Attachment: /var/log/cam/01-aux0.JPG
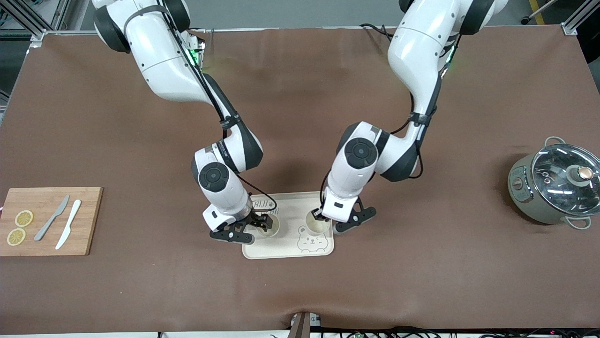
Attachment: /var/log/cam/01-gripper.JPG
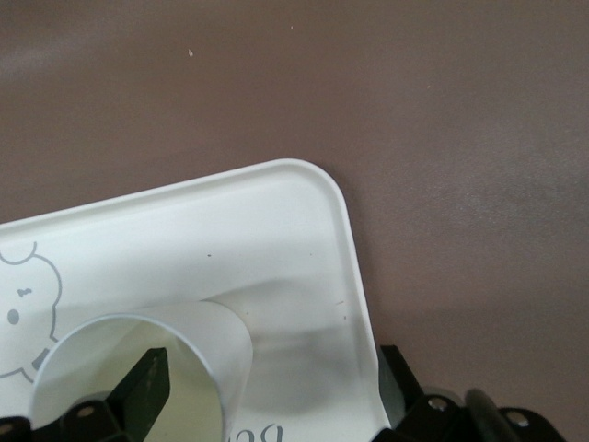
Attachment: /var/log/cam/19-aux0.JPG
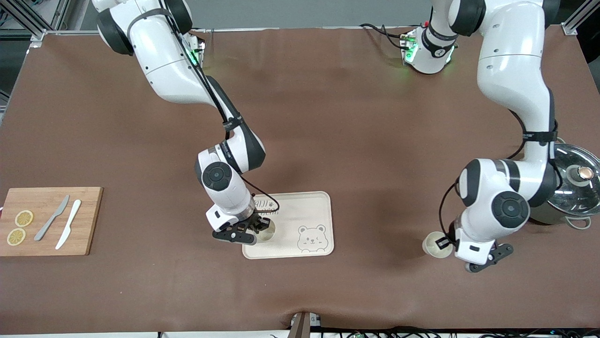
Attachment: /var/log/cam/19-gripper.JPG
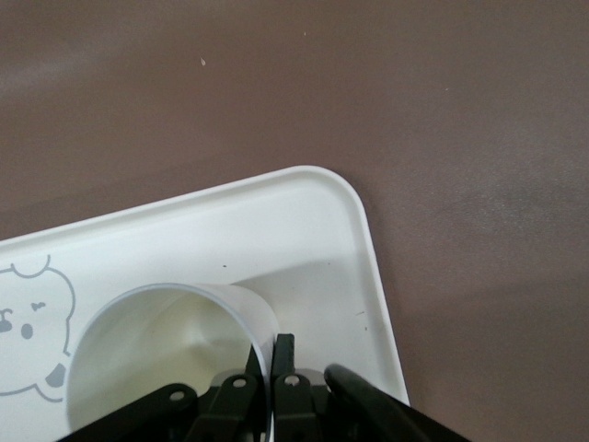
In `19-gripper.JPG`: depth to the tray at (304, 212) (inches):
8.0
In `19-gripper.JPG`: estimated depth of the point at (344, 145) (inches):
8.1
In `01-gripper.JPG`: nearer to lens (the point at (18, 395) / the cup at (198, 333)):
cup at (198, 333)
